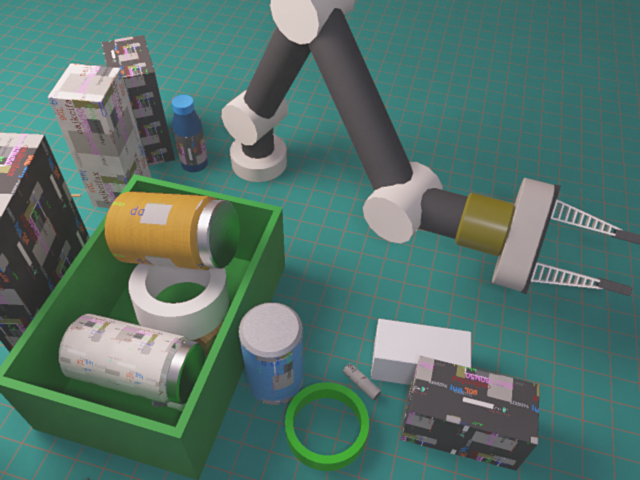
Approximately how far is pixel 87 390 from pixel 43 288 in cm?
13.0

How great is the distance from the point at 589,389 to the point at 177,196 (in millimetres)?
537

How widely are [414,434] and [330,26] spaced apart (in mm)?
456

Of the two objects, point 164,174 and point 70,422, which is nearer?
point 70,422

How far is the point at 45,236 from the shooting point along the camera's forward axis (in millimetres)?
675

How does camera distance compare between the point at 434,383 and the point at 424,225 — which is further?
the point at 424,225

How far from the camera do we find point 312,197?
90.2 cm

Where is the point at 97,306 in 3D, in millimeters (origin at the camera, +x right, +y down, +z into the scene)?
(-273, 82, 726)

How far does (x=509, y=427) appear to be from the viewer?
0.594m

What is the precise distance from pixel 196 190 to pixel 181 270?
4.03 inches

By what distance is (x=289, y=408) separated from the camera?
66.1cm

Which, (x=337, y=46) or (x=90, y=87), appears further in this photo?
(x=90, y=87)

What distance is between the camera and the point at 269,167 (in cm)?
89.9

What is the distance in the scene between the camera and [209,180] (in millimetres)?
922

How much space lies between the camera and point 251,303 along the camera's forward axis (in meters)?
0.683

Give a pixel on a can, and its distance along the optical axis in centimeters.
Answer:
[272, 352], 59.7 centimeters

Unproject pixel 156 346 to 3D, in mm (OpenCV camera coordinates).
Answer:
(-172, 112, 621)

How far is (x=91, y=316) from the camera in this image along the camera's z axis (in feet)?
2.165
